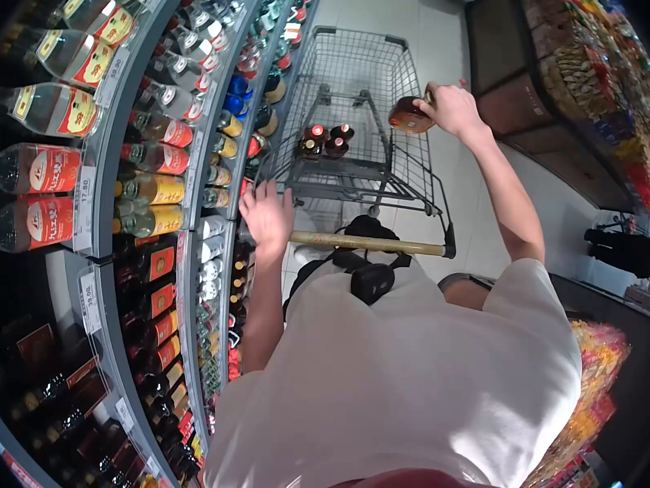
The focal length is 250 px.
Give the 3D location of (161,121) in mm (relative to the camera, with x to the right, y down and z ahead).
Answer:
(-351, -265, 407)

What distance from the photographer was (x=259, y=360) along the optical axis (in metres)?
0.422

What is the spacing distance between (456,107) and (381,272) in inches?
12.94

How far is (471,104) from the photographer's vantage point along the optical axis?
13.49 inches

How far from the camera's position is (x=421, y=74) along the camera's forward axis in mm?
1222

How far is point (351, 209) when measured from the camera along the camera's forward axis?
53.84 inches

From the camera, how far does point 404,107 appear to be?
487mm

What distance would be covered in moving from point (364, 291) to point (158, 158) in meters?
0.499

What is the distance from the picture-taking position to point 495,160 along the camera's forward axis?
0.321 meters

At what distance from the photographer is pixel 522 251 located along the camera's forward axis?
335 millimetres

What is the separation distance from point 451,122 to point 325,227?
3.822 feet

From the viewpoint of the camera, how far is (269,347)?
433 millimetres

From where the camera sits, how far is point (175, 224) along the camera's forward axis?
541 mm

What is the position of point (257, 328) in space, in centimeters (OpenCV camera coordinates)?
(-12.3, 15.5, 42.9)

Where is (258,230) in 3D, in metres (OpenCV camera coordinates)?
(-0.137, -0.027, 0.502)
